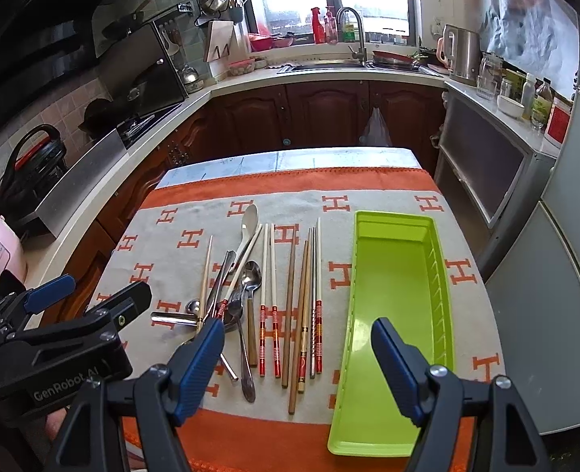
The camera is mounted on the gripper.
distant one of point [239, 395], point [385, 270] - point [385, 270]
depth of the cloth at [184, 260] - 38.7 centimetres
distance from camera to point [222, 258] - 37.7 centimetres
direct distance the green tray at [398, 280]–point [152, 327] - 35.6 centimetres
